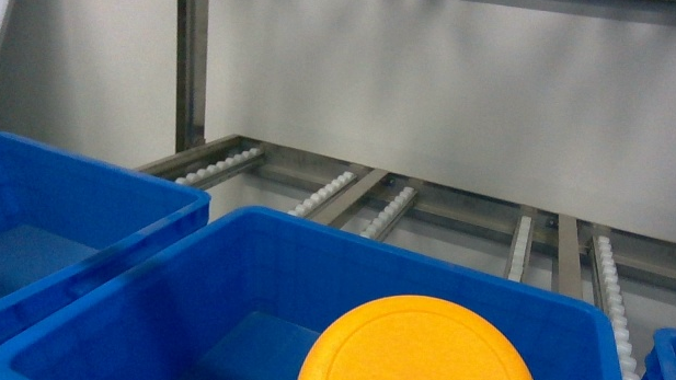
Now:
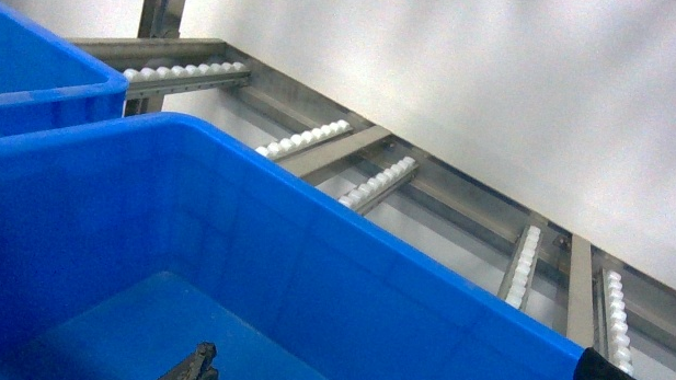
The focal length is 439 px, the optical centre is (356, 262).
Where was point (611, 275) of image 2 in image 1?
[601, 240]
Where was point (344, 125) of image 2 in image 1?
[349, 175]
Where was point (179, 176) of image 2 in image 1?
[253, 246]
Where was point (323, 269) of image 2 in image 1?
[359, 281]
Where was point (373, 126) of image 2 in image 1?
[372, 170]
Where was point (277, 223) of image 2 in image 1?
[323, 259]
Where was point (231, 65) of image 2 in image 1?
[249, 152]
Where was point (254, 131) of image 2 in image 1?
[278, 198]
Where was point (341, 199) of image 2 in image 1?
[361, 234]
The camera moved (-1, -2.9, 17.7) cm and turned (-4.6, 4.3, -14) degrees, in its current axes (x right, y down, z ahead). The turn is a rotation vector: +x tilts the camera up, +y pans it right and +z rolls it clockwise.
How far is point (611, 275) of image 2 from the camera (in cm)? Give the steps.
Same point in image 1: (601, 240)
Lens distortion: small
Corrected for the turn = (601, 240) rotated by (4.6, -4.3, 14) degrees = (562, 260)
Parallax in x = 562 - 611 = -49 px
Pixels from centre = 562 - 356 = 206 px
Depth = (focal length * move right - pixels from centre * move ahead) / parallax = (439 * (-1) - 206 * 17.7) / (-49) = (-439 - 3646.2) / (-49) = -4085.2 / (-49) = 83.4 cm
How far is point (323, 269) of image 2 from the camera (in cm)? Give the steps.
Same point in image 1: (359, 281)
Lens distortion: small
Corrected for the turn = (359, 281) rotated by (4.6, -4.3, 14) degrees = (326, 242)
Parallax in y = 242 - 269 = -27 px
Pixels from centre = 242 - 262 = -20 px
Depth = (focal length * move down - pixels from centre * move ahead) / parallax = (439 * (-2.9) - (-20) * 17.7) / (-27) = (-1273.1 - (-354)) / (-27) = -919.1 / (-27) = 34.0 cm
